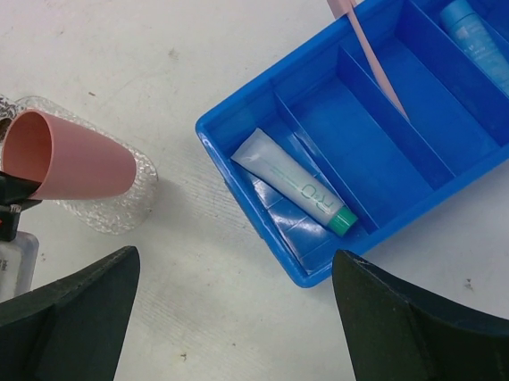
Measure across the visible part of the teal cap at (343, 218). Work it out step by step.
Actual size ≈ 2.7 cm
Edge pixels: (333, 231), (351, 211)
Apparent size = sqrt((351 - 333)^2 + (231 - 211)^2) = 27 px
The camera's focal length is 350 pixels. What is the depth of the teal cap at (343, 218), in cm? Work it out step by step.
Distance from the camera = focal length * actual size / apparent size = 350 * 2.7 / 27 = 35.0 cm
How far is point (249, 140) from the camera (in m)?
0.415
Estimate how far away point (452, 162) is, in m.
0.368
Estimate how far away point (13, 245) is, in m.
0.179
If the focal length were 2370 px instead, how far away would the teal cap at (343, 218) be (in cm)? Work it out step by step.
Distance from the camera = focal length * actual size / apparent size = 2370 * 2.7 / 27 = 237.0 cm
